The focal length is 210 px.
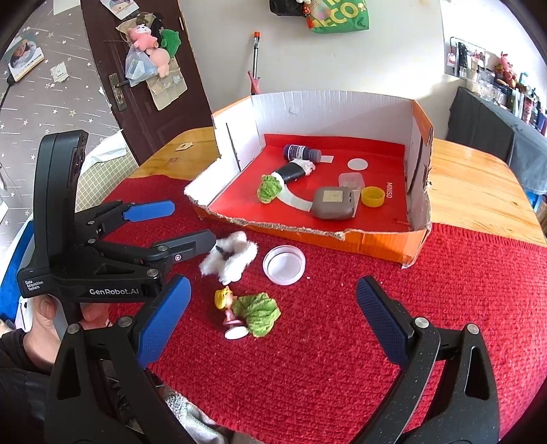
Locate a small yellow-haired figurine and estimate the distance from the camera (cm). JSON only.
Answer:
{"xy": [227, 307], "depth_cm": 17.4}

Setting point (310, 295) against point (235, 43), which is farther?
point (235, 43)

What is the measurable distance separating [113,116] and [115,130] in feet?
0.292

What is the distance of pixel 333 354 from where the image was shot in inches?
5.48

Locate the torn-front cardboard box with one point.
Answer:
(291, 231)

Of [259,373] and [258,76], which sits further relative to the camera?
[258,76]

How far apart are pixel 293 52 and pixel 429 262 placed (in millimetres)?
1346

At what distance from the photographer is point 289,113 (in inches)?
13.07

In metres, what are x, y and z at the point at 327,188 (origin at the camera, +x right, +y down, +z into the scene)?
(0.067, -0.037, 0.251)

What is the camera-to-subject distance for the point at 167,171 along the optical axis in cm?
43.8

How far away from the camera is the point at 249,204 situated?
0.280 m

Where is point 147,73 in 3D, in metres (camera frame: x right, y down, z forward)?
(-0.749, -0.865, 0.878)

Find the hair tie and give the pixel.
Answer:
(232,258)

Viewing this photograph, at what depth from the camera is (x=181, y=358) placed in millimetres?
155

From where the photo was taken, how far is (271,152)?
1.237 feet

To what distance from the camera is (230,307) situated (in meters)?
0.174

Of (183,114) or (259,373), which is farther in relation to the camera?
(183,114)

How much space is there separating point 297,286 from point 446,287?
15.4 centimetres

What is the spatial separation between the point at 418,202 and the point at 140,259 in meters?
0.256

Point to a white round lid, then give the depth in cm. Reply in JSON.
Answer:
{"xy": [284, 265], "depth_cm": 20.8}

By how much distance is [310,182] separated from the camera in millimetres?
294
